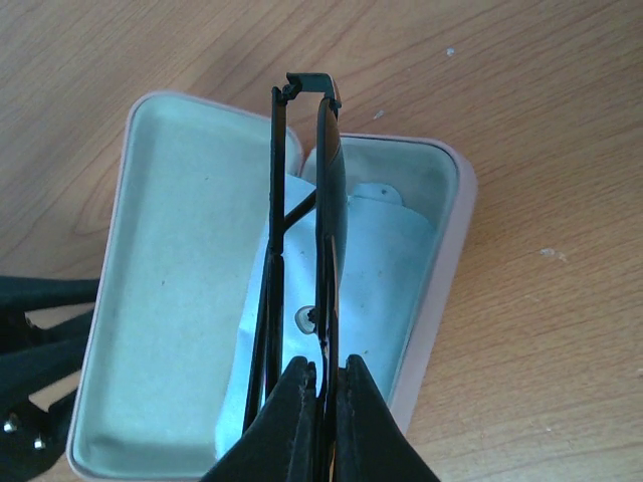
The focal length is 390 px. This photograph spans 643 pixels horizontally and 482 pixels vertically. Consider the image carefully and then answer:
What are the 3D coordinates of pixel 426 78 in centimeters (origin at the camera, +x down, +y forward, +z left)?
(-6.4, 15.7, -4.2)

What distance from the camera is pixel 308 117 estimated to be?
0.179 meters

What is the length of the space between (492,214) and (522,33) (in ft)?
0.220

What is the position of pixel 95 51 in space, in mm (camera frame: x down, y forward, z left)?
(-115, 237, 138)

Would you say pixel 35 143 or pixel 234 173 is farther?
pixel 35 143

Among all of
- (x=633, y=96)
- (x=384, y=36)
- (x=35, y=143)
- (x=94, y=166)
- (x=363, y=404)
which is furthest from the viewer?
(x=35, y=143)

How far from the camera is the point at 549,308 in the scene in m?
0.138

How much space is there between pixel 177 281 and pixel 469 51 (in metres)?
0.149

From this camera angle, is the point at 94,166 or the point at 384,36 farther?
the point at 94,166

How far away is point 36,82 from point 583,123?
1.034 ft

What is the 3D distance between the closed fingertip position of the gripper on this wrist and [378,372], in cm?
3.2

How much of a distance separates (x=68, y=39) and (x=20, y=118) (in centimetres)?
6.7

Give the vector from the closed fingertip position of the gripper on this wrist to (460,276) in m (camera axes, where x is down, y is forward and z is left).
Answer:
(-0.018, 0.055, -0.052)

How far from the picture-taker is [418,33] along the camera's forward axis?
0.158 metres

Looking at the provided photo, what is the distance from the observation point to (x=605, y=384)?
0.131m

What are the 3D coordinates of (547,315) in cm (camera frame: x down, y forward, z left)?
(2.7, 13.8, -8.0)

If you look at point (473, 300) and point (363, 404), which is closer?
point (363, 404)

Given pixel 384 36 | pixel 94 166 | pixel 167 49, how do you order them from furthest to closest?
pixel 94 166 > pixel 167 49 > pixel 384 36

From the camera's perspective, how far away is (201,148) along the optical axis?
0.154 m

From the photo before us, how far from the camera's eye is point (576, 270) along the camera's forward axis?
0.135 m

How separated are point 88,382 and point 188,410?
0.042 meters

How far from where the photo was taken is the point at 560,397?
13.6 cm

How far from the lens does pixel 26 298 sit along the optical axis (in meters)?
0.184

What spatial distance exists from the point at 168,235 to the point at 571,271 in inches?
6.01

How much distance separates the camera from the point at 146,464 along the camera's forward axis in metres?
0.166

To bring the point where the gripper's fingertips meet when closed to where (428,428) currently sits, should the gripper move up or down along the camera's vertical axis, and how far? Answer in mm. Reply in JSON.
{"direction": "down", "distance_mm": 42}

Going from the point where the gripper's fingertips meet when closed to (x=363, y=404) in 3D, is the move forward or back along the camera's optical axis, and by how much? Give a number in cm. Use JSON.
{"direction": "back", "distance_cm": 2.6}
